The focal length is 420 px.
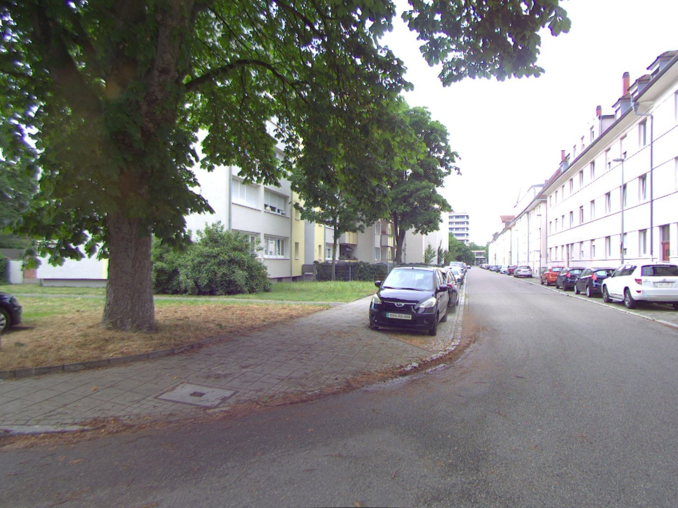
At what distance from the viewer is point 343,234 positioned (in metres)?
40.4

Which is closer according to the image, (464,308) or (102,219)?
(102,219)

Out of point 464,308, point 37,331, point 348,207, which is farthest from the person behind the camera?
point 348,207

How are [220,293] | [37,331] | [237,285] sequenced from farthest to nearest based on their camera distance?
1. [237,285]
2. [220,293]
3. [37,331]

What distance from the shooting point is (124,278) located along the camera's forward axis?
7330mm

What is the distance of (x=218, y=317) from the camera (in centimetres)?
927

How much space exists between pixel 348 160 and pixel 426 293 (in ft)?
11.0

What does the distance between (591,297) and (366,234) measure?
26.8m

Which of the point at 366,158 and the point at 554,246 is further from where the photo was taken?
the point at 554,246

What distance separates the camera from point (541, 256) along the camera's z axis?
5652cm

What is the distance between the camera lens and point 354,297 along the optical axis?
637 inches

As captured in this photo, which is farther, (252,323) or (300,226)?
(300,226)

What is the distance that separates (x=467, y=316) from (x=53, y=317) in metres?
10.5

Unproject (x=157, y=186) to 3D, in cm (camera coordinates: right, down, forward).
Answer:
(-272, -97, 644)

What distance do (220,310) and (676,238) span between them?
2086cm

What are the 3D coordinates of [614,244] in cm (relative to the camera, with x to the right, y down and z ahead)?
(1831, -63, 2681)

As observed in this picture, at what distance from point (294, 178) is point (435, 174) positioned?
625 inches

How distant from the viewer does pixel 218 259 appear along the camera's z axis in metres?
18.4

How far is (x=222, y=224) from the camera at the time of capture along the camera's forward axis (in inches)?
849

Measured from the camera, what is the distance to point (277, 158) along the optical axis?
11393 mm

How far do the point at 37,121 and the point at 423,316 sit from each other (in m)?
7.85

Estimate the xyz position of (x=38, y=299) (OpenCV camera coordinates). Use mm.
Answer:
(-9448, 1384, 13636)

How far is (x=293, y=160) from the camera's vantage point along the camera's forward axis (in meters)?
11.4
